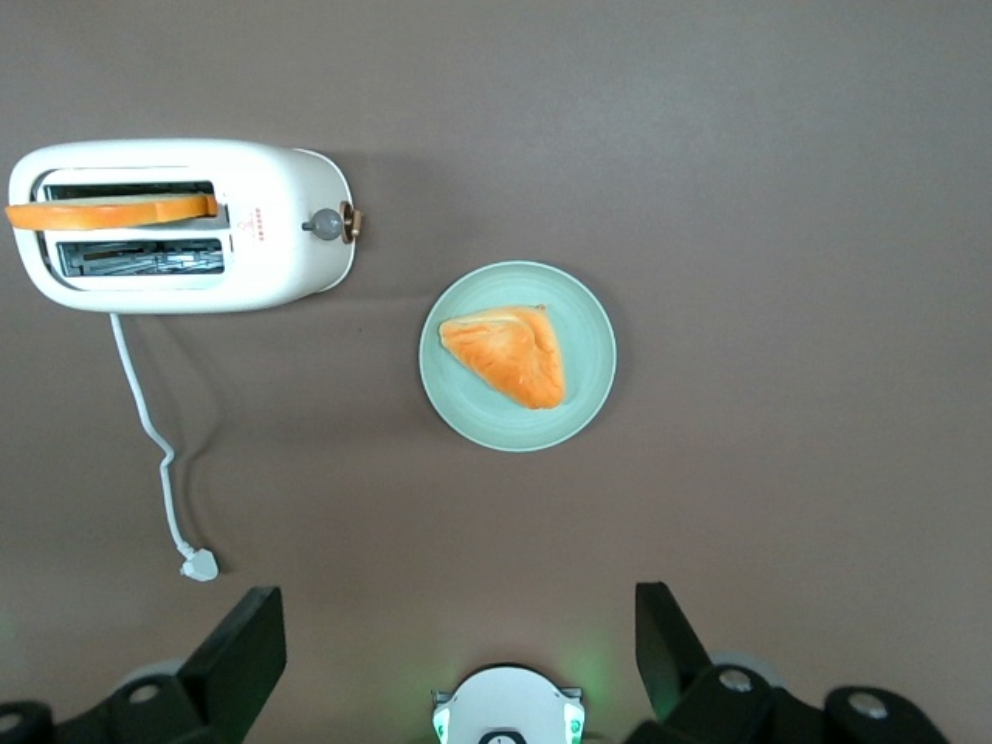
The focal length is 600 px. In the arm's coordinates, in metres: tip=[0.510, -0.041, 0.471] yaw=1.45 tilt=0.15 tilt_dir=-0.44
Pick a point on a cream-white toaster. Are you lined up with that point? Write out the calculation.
Cream-white toaster: pixel (186, 225)
Going straight down, the gripper lands at: (516, 302)
Gap right in the picture ≈ -0.243 m
Gap up in the picture ≈ 0.084 m
Picture right, in the arm's axes = (cos(yaw), sin(yaw)) = (cos(1.45), sin(1.45)) = (0.121, 0.993)
Picture up, in the arm's axes = (-sin(yaw), cos(yaw)) = (-0.993, 0.121)
Move = gap right × picture right + gap up × picture up = -0.243 × (0.121, 0.993) + 0.084 × (-0.993, 0.121) = (-0.113, -0.231) m
Target = tip + move = (0.510, -0.041) + (-0.113, -0.231) = (0.397, -0.272) m
Length of the move = √((-0.113)² + (-0.231)²) = 0.257 m
Lined up (within 0.02 m)? 0.257 ≥ 0.02, so no
